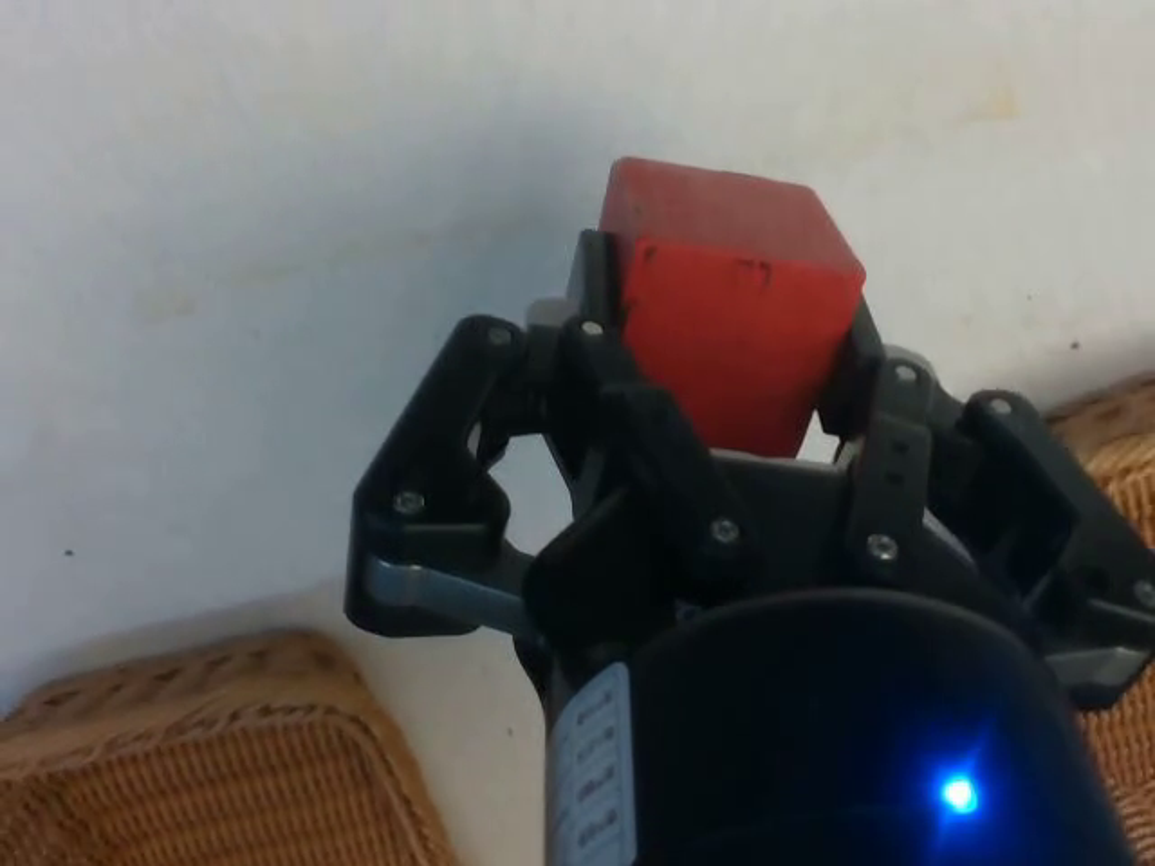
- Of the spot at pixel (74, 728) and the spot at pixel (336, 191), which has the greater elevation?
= spot at pixel (74, 728)
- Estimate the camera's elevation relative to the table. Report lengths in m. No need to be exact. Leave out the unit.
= 0.34
